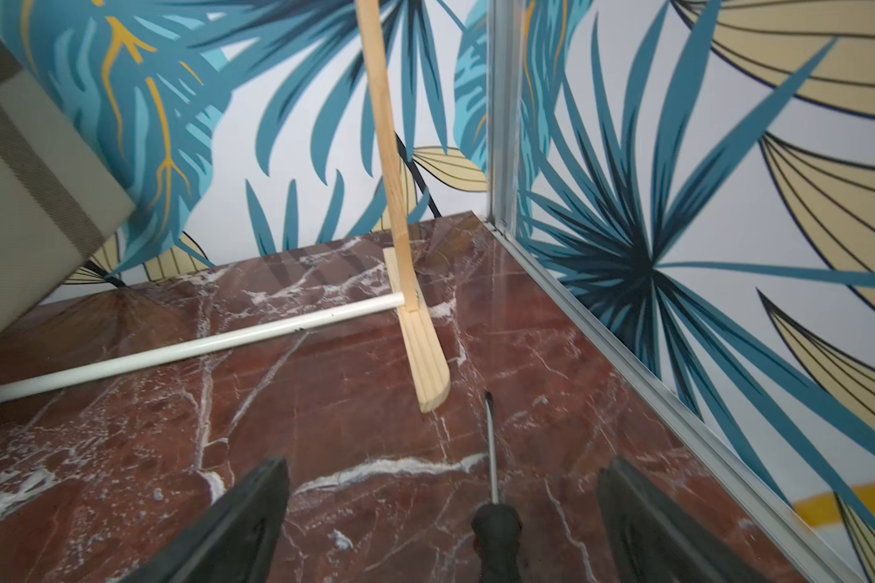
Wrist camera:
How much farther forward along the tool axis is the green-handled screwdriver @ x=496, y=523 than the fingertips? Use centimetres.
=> It's 4.1 cm.
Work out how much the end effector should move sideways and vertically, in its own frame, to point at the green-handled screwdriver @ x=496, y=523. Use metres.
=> It's 0.028 m right and 0.095 m down in the gripper's frame.
